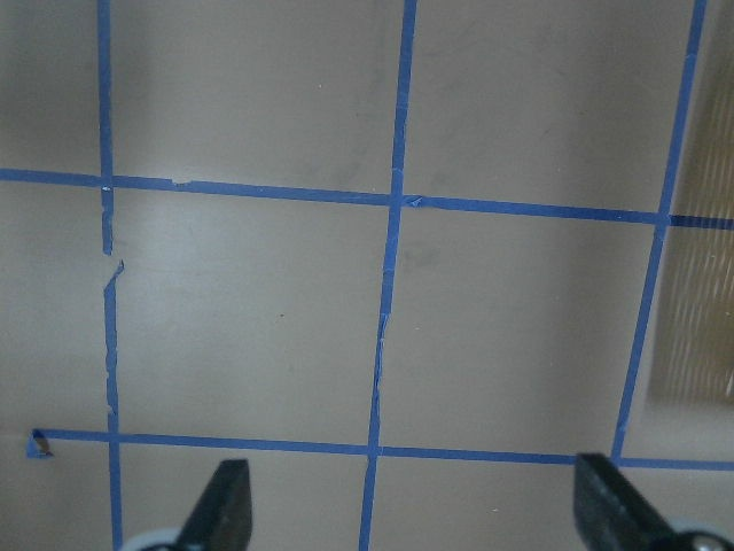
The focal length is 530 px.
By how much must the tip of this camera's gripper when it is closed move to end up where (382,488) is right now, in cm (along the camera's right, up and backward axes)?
(-0.3, -15.2, -35.9)

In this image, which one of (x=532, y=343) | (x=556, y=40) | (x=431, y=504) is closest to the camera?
(x=556, y=40)

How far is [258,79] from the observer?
0.432 m

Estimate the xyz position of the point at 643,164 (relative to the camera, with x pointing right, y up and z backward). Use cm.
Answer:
(23.3, 9.2, -45.7)

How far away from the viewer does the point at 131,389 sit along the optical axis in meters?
0.487

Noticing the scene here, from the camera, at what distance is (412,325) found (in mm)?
483

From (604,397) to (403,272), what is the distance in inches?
9.05

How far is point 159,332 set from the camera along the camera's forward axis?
1.560 feet

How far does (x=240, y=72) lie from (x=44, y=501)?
0.446 m

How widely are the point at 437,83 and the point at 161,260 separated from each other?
0.917ft

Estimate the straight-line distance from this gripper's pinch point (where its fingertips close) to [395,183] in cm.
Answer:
32.4

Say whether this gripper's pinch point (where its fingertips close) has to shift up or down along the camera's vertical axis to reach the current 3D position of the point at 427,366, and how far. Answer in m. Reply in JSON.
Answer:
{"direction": "down", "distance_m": 0.028}

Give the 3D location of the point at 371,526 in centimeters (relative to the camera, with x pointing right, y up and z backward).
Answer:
(-0.3, -25.4, -52.8)

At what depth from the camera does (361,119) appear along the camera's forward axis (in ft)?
1.448

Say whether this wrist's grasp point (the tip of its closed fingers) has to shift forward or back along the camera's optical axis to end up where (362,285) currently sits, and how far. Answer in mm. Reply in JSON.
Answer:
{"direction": "forward", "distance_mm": 313}

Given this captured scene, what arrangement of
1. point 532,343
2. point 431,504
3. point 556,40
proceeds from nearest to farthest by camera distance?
point 556,40 < point 532,343 < point 431,504

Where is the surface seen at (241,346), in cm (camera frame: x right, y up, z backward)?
(-12.0, -6.7, -48.2)

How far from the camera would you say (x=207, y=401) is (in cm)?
49.3

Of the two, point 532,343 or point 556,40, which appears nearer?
point 556,40

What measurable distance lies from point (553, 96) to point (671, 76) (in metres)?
0.101

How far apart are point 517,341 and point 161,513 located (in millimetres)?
383

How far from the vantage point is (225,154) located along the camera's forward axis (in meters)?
0.444

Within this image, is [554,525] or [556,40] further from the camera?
[554,525]

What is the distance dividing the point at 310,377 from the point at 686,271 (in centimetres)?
35.6

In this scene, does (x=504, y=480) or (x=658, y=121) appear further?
(x=504, y=480)

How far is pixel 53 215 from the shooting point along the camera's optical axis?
0.449 m

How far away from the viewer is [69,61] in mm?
423
